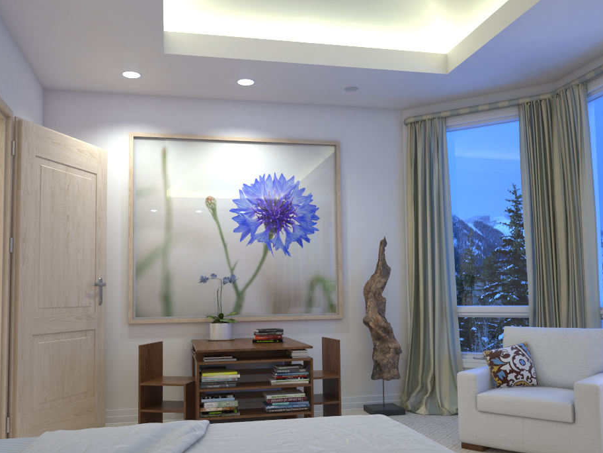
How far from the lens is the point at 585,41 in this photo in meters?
3.77

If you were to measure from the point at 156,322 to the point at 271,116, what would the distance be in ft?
6.16

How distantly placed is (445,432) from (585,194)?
1883 mm

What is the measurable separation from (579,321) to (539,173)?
44.1 inches

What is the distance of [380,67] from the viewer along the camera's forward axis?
13.7 ft

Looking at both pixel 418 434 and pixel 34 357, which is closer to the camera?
pixel 418 434

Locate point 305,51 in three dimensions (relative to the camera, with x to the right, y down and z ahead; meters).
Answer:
(0.02, -1.19, 4.06)

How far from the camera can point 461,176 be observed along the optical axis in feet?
15.9

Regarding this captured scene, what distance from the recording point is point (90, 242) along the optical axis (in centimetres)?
411

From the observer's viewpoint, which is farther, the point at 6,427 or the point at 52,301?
the point at 52,301

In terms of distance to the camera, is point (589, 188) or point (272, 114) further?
point (272, 114)

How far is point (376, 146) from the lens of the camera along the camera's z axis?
5.00 meters

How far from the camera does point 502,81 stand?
4.45 meters

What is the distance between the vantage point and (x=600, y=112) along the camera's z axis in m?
4.12

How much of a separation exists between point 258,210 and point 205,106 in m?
0.93

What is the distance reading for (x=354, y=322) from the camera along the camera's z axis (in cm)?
478

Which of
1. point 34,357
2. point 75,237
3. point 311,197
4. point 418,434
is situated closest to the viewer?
point 418,434

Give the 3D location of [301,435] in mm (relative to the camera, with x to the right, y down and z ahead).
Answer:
(1, 618, 1710)

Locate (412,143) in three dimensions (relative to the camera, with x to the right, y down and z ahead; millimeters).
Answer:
(932, -696, 4971)

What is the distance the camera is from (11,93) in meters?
3.53

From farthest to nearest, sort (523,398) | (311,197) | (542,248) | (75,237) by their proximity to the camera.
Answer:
(311,197) → (542,248) → (75,237) → (523,398)

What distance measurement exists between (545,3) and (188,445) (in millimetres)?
2994

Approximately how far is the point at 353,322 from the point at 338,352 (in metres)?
0.71
